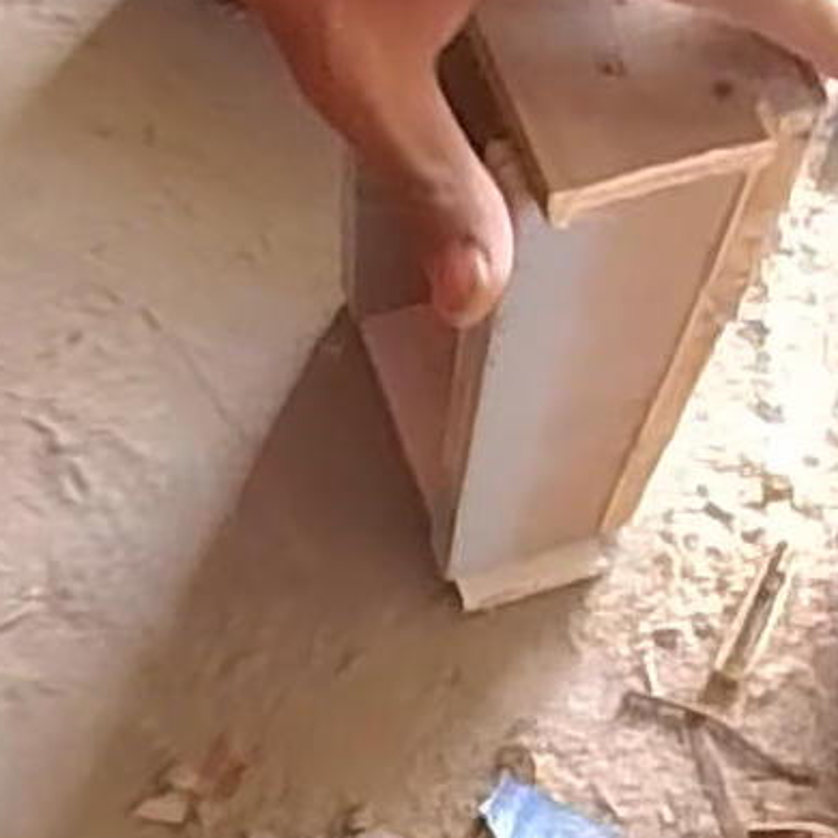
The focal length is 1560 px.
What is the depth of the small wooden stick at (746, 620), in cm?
59.6
